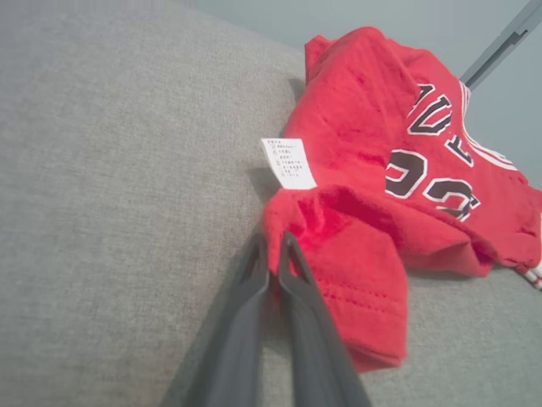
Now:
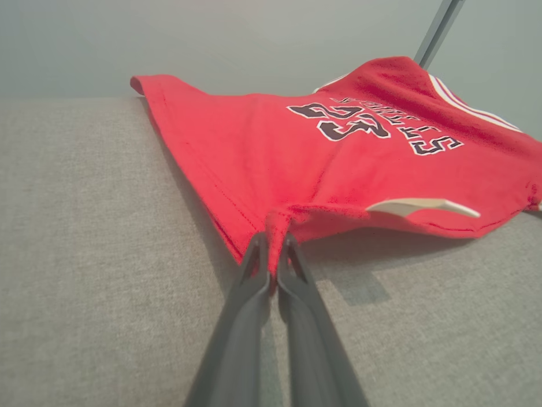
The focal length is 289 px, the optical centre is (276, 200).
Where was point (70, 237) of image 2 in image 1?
[133, 56]
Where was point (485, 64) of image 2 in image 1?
[518, 113]
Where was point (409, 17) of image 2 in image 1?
[461, 42]
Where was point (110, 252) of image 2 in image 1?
[159, 74]
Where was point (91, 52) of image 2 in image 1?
out of view
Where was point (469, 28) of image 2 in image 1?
[513, 72]
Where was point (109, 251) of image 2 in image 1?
[159, 74]
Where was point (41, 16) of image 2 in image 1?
out of view
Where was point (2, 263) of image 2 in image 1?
[82, 48]
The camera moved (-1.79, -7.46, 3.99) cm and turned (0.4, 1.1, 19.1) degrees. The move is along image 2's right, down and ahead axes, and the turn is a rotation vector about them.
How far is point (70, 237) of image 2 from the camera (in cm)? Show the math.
Same point in image 1: (133, 56)
Lens distortion: small
With the camera's turn undone = (133, 56) rotated by (-0.4, -1.1, -19.1) degrees = (87, 113)
Parallax in y = 113 - 237 = -124 px
Pixels from centre = 113 - 200 = -87 px
Depth = (focal length × move down - pixels from centre × move ahead) / parallax = (289 × (-7.46) - (-87) × 3.99) / (-124) = (-2155.94 - (-347.13)) / (-124) = -1808.81 / (-124) = 14.6 cm
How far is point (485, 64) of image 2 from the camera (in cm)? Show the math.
Same point in image 1: (518, 113)
Lens distortion: too large to triangulate
Depth ≈ 75.2 cm
